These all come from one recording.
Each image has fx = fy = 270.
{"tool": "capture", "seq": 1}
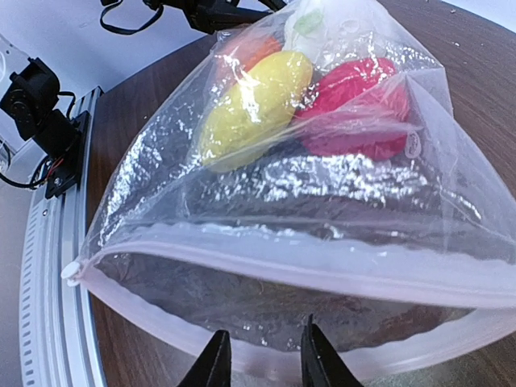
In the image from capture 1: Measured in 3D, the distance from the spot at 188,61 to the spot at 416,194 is 40.2 cm.
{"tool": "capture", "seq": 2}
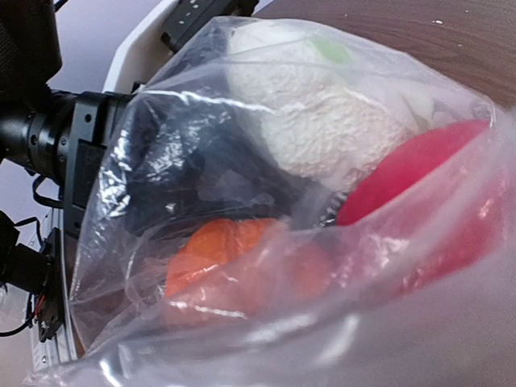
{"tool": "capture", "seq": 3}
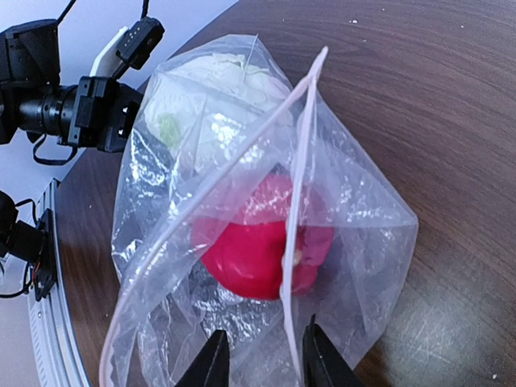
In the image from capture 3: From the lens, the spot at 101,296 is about 25.2 cm away.
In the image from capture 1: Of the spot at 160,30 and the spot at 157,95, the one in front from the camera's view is the spot at 157,95.
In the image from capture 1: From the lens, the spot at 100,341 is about 17.3 cm away.
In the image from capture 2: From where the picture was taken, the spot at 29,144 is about 11.7 cm away.
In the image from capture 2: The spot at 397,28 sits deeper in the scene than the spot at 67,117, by 11.7 cm.
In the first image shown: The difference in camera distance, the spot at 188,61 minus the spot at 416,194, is 24.4 cm.
